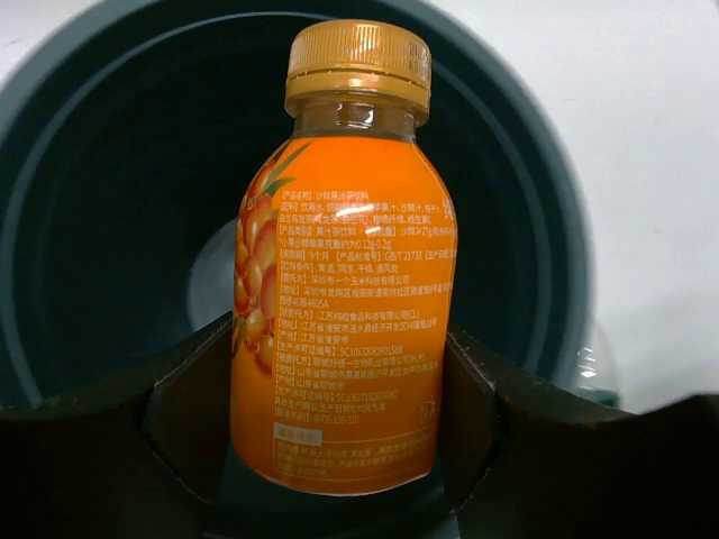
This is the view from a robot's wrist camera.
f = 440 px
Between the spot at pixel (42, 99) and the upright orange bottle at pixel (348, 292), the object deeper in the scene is the spot at pixel (42, 99).
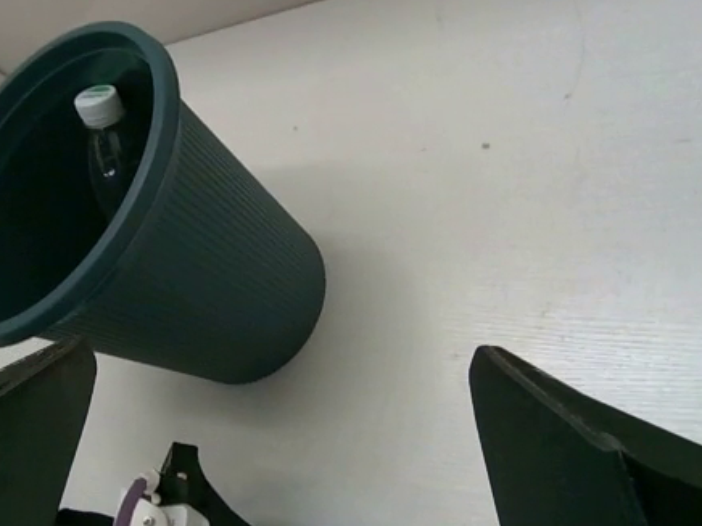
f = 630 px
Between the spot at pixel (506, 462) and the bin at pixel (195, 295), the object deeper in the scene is the bin at pixel (195, 295).
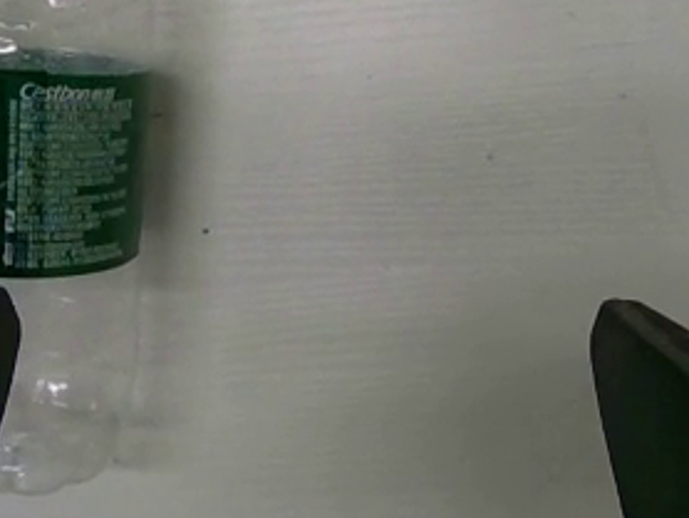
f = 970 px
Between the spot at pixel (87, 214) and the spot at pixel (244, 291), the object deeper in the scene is the spot at pixel (244, 291).
